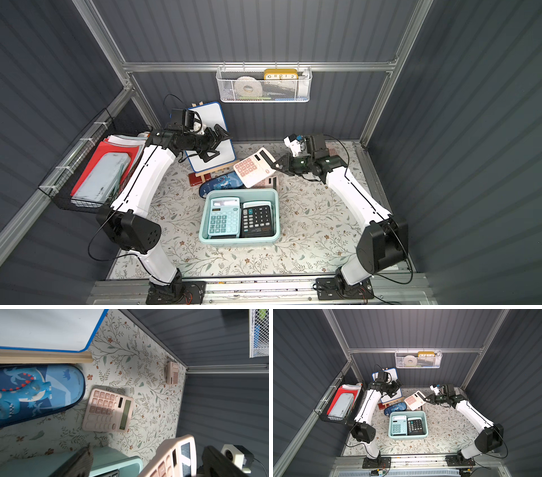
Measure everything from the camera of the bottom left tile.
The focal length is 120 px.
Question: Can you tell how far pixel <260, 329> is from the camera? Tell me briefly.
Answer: Looks like 8.1 inches.

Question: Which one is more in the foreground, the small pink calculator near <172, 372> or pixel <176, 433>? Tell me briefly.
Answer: The small pink calculator near <172, 372> is nearer.

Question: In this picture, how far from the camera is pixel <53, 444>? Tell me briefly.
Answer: It's 12.8 inches away.

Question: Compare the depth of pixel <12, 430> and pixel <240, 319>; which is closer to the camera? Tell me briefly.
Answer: pixel <12, 430>

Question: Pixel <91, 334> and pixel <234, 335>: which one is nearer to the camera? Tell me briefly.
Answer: Pixel <91, 334>.

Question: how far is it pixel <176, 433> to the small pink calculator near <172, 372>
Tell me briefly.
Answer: Around 17.4 inches.

